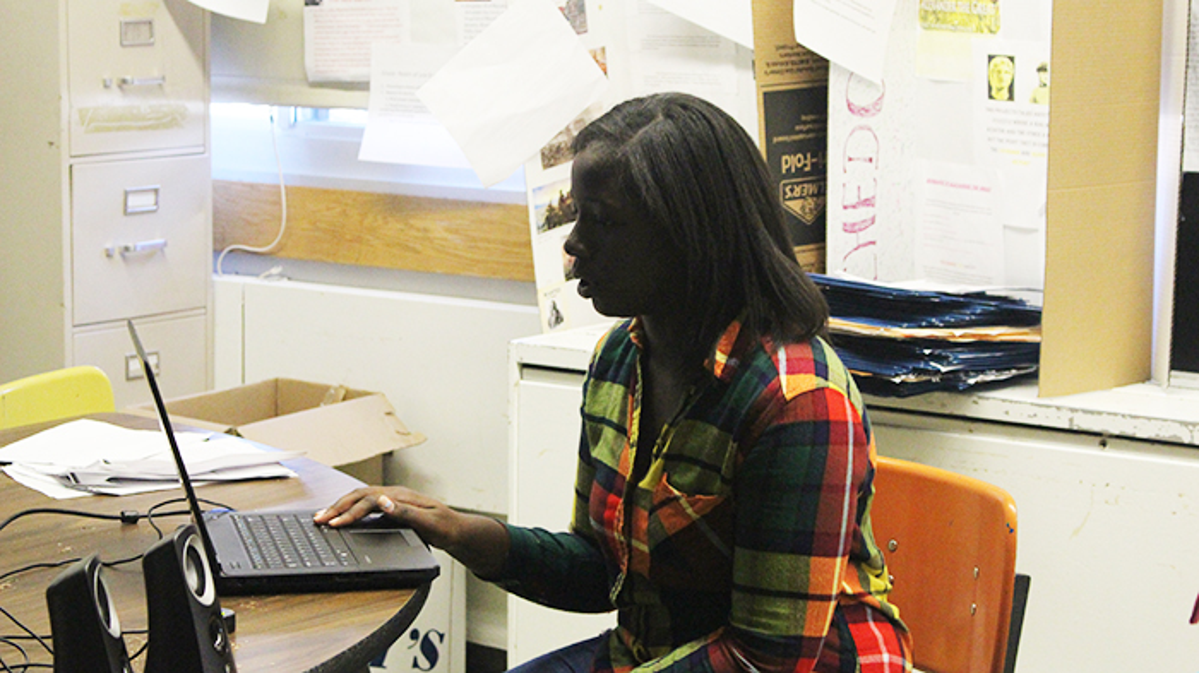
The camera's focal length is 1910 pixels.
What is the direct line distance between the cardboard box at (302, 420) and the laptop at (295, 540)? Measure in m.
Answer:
1.09 m
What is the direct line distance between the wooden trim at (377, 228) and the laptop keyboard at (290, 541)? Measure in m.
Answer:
1.54 m
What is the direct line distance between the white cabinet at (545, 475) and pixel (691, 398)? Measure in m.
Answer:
0.87 m
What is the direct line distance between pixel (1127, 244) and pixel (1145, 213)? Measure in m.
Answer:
0.05 m
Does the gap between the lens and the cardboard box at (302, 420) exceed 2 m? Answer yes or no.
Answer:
yes
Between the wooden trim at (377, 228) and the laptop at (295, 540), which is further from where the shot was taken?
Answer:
the wooden trim
